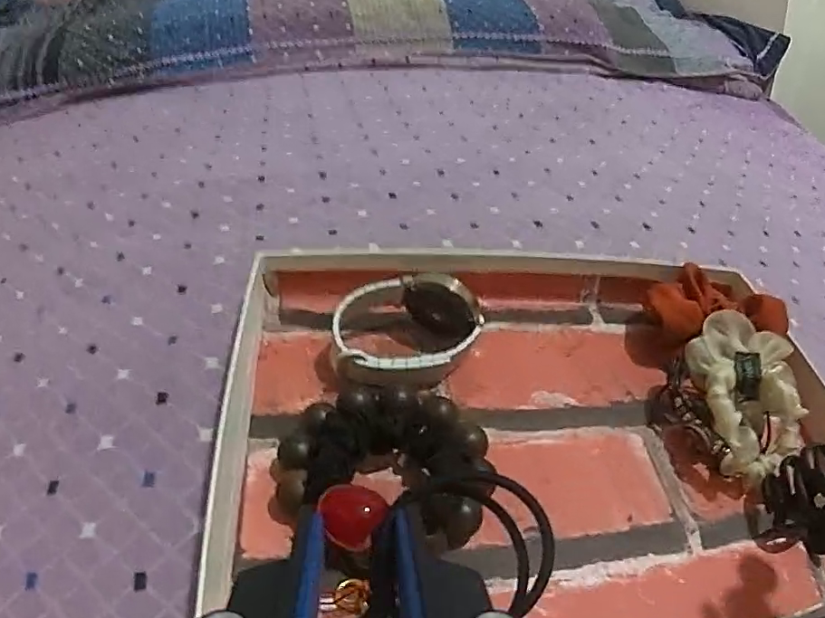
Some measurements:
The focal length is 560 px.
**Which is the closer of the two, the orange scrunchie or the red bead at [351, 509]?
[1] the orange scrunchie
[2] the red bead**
[2]

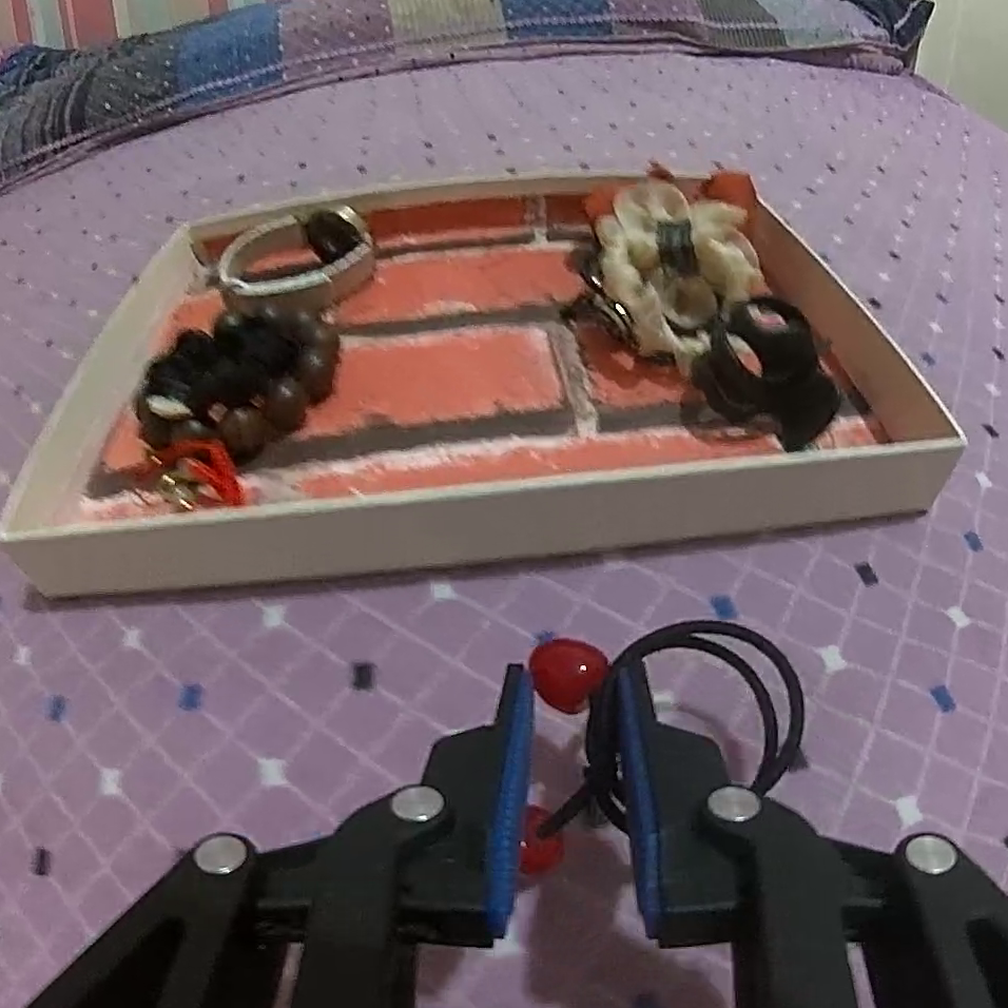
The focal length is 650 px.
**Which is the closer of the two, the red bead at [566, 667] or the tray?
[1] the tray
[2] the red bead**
[2]

